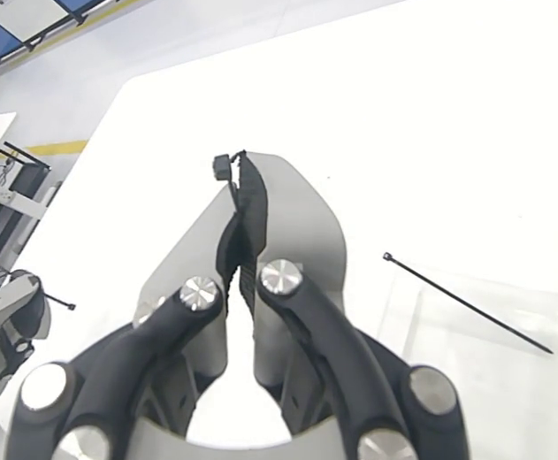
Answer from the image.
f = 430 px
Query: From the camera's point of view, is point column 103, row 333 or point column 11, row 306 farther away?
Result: point column 103, row 333
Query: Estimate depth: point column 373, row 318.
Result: approx. 0.306 meters
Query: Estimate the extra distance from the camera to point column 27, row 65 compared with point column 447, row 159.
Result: approx. 3.387 meters
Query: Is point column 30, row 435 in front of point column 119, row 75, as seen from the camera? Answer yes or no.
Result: yes
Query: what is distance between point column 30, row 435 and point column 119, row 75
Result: approx. 2.772 meters
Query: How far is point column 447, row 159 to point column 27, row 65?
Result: approx. 4.623 meters
